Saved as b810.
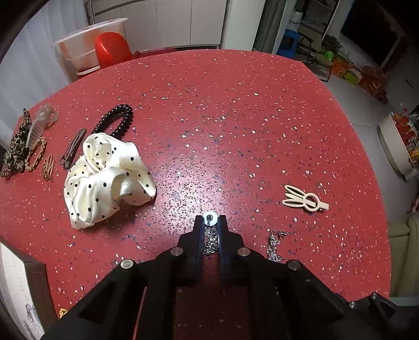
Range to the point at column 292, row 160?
about 16.0 centimetres

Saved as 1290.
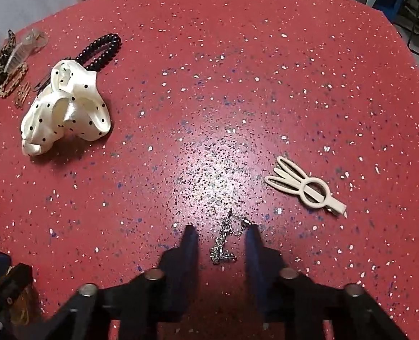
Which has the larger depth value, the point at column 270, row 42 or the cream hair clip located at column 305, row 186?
the point at column 270, row 42

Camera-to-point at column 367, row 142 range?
about 14.0 centimetres

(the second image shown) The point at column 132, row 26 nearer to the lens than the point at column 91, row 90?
no

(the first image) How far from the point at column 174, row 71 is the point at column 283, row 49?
about 165.8 centimetres

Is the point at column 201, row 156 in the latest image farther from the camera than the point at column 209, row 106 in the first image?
no

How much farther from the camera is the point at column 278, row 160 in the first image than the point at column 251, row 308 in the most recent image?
4.6 centimetres

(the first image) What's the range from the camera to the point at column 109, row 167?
about 9.3 centimetres

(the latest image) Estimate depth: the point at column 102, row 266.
about 12.4 centimetres

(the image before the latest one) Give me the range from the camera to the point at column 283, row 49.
about 111.9 centimetres

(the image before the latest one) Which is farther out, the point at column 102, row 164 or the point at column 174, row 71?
the point at column 174, row 71

